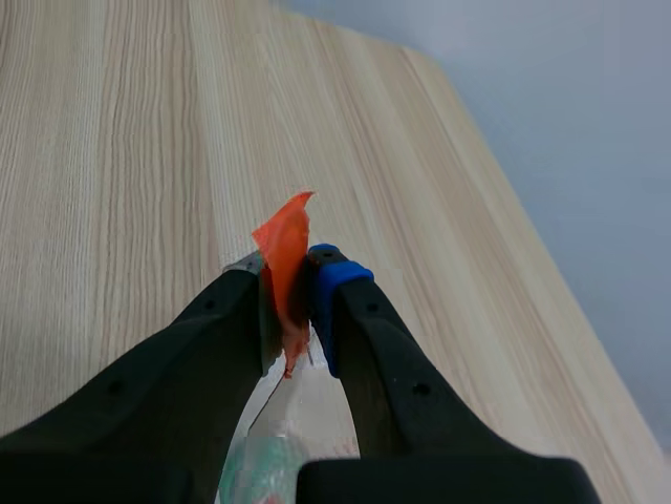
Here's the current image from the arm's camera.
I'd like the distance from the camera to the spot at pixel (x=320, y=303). 0.111 meters
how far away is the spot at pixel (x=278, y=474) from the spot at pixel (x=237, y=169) 0.238 meters
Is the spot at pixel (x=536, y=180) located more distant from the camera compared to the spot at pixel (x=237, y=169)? yes
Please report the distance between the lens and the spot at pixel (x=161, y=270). 0.278 meters
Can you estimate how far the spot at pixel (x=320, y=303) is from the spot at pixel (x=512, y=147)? 0.718 meters
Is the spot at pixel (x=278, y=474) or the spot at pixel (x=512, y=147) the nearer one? the spot at pixel (x=278, y=474)
